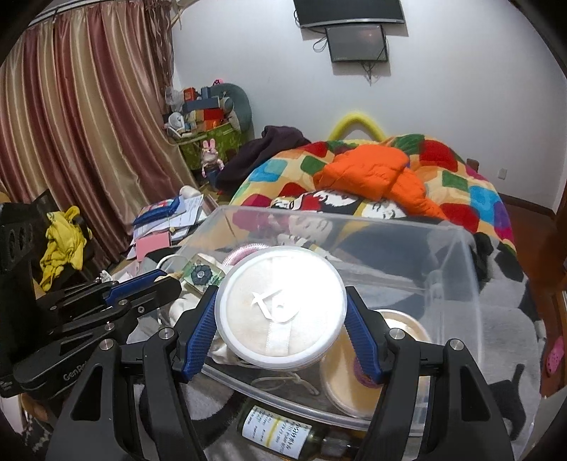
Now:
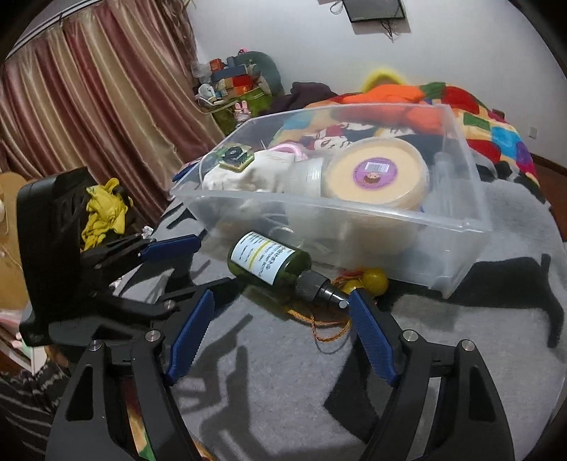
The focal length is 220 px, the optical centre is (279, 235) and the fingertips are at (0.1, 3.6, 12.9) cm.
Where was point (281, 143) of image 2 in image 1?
[251, 240]
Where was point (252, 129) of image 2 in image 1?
[221, 221]
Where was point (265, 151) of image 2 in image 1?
[238, 275]
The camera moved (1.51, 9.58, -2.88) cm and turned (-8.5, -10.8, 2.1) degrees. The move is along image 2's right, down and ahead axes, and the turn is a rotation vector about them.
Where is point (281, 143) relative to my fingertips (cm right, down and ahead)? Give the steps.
Same point in image 1: (251, 240)
Lens distortion: too large to triangulate
Depth by eye: about 27.9 cm
Right of the camera: about 0.4 cm
Down from the camera: about -12.5 cm
Offset = (right, down, depth) - fingertips = (0.4, -12.5, 27.9) - (0.1, 3.6, 12.9) = (0.3, -16.1, 15.0) cm
Between the fingers? no
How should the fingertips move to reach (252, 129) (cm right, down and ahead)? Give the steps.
Same point in image 1: (221, 221)
Lens distortion: too large to triangulate
Depth by eye: about 27.9 cm
Right of the camera: about -3.7 cm
Down from the camera: about -14.7 cm
Offset = (right, down, depth) - fingertips = (-3.7, -14.7, 27.9) - (0.1, 3.6, 12.9) = (-3.8, -18.3, 15.0) cm
Between the fingers? no
